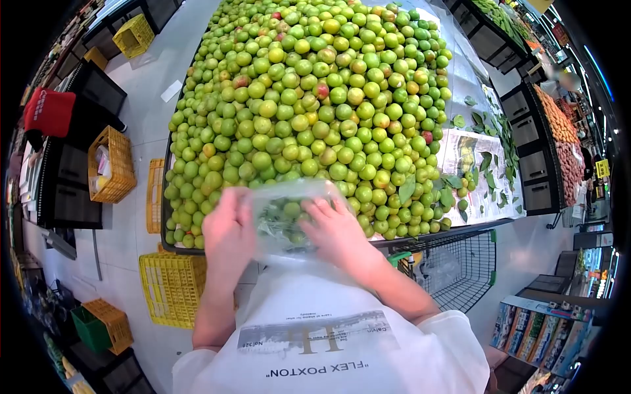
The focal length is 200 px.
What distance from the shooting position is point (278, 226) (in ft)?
1.453

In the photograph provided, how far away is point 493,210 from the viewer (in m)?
0.615

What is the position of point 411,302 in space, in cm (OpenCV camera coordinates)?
(17.3, 18.6, 30.7)

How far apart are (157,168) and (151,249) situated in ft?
3.225

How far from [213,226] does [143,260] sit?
0.977m

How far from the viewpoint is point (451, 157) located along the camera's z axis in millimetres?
596

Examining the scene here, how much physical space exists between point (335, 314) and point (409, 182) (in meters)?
0.369

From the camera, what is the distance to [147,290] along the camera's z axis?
719mm

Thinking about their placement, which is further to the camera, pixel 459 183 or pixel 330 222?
pixel 459 183

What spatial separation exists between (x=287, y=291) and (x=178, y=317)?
0.902 metres

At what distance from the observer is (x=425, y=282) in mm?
1108

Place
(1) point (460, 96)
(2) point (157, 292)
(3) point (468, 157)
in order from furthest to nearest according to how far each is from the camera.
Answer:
(2) point (157, 292) → (3) point (468, 157) → (1) point (460, 96)

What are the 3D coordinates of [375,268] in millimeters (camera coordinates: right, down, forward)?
(93, 108, 301)

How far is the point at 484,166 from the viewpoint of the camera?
610 mm

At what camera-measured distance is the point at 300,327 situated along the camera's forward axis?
0.221m

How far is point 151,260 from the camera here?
75.5cm

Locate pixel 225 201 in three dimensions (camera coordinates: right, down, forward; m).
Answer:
(-0.112, 0.002, 0.232)

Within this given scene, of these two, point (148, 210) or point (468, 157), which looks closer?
point (468, 157)

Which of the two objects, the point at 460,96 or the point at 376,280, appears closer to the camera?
the point at 376,280

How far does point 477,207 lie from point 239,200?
2.592 ft

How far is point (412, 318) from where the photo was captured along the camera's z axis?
0.995ft

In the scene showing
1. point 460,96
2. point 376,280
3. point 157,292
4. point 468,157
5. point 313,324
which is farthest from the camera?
point 157,292

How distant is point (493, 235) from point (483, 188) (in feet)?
1.620
